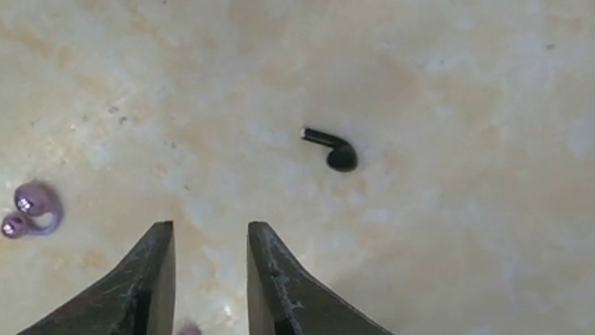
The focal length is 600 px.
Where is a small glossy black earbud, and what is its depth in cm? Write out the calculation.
Pixel: (343, 158)
Opposite edges: (314, 130), (353, 168)
Size in the image = √((353 - 314)² + (168 - 130)²) = 54 px
Real size ≈ 2.7 cm
Distance from the camera = focal length × real size / size in the image = 600 × 2.7 / 54 = 30.0 cm
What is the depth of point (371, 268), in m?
0.310
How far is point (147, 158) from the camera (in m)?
0.303
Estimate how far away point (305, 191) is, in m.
0.306
